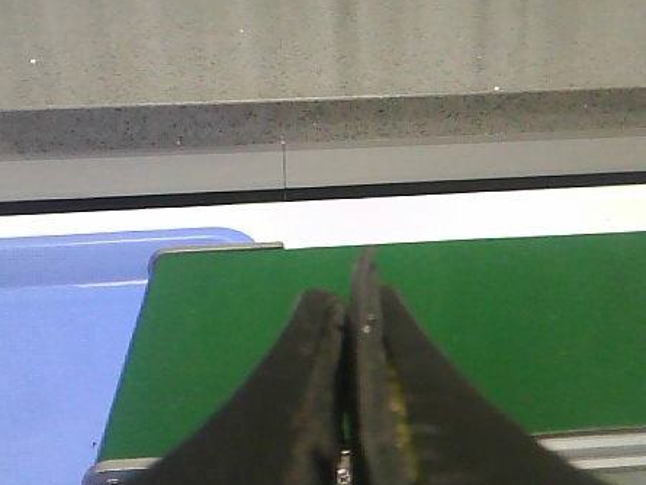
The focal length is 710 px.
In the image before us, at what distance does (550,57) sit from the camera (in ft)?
2.116

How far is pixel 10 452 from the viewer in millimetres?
400

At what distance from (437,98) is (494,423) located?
52.4cm

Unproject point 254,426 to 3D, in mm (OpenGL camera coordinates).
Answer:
(-7, -18, -75)

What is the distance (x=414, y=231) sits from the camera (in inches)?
22.79

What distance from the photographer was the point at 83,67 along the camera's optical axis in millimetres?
629

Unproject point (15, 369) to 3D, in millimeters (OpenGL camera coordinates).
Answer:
(-185, -75, -450)

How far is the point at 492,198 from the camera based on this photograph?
621mm

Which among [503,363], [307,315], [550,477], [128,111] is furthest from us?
[128,111]

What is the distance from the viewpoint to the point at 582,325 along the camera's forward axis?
370mm

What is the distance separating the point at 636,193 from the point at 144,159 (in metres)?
0.426

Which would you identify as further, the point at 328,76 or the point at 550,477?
the point at 328,76

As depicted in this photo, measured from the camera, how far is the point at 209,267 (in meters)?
0.418

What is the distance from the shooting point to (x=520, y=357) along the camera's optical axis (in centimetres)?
35.2

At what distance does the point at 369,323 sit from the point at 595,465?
25.9 cm

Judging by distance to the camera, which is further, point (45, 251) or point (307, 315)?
point (45, 251)

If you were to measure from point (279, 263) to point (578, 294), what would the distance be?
16.8 centimetres

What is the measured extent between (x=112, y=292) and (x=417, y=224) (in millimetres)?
242

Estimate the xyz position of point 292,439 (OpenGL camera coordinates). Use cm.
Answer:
(-0.3, -1.9, -7.1)

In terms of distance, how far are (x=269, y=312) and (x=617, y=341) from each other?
177mm

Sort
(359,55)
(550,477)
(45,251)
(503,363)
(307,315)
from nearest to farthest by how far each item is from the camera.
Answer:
(550,477)
(307,315)
(503,363)
(45,251)
(359,55)

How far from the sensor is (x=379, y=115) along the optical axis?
1.906 feet

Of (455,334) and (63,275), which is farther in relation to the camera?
(63,275)
